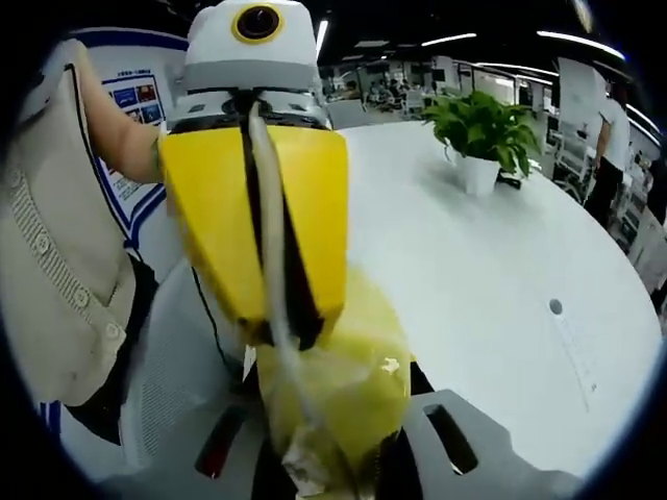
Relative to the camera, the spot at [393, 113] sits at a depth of 5.031 m.
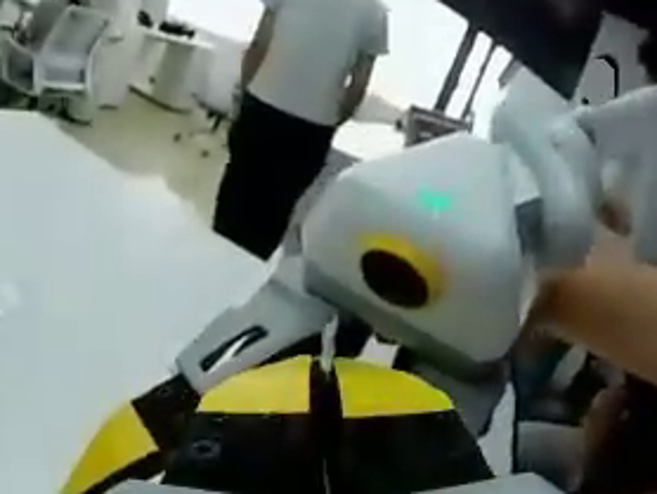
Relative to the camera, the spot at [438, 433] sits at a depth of 0.074 m.
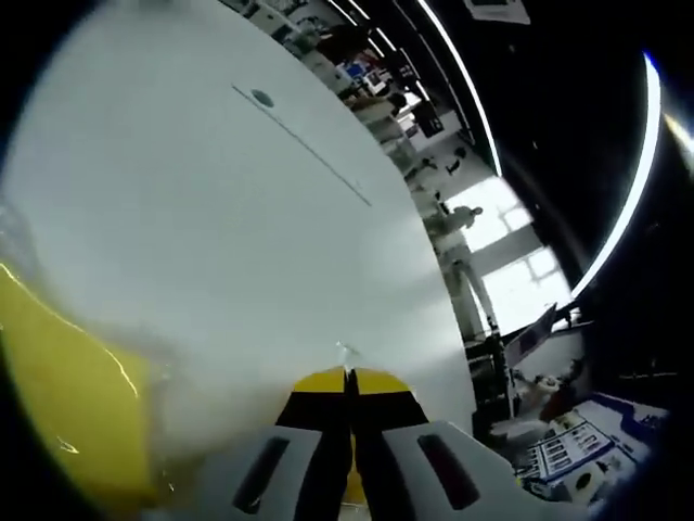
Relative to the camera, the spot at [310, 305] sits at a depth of 0.167 m.
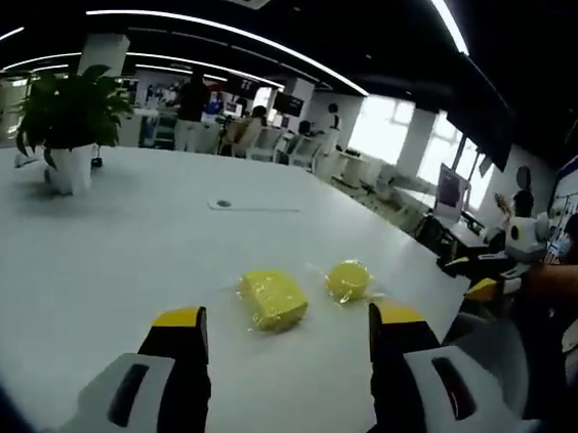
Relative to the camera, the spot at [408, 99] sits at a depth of 4.236 m.
